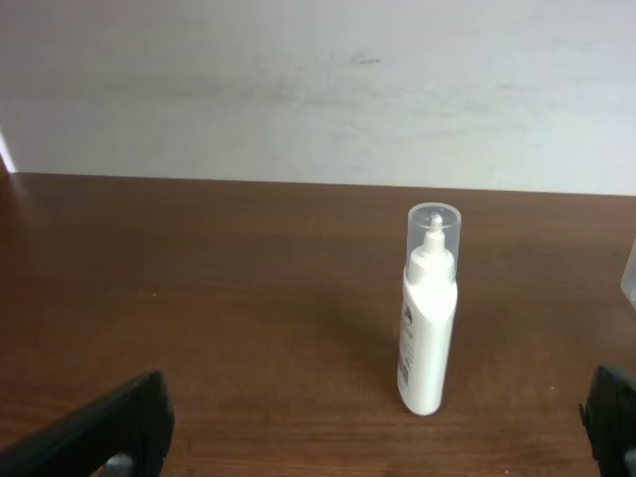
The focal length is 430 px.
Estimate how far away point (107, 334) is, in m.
0.345
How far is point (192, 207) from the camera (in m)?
0.548
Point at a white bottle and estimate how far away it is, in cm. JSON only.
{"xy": [429, 312], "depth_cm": 24.1}
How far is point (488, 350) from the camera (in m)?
0.344
